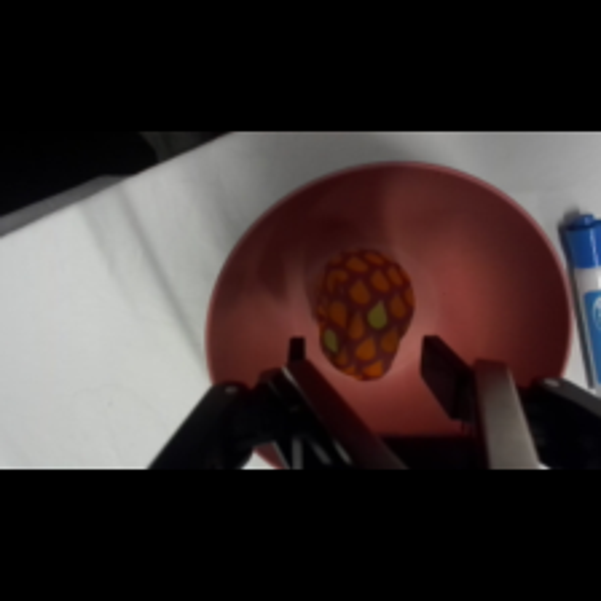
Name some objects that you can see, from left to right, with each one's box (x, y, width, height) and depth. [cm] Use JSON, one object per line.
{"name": "red bowl", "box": [207, 164, 364, 273], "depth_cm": 17.5}
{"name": "orange patterned toy fruit", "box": [317, 250, 99, 131], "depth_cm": 15.0}

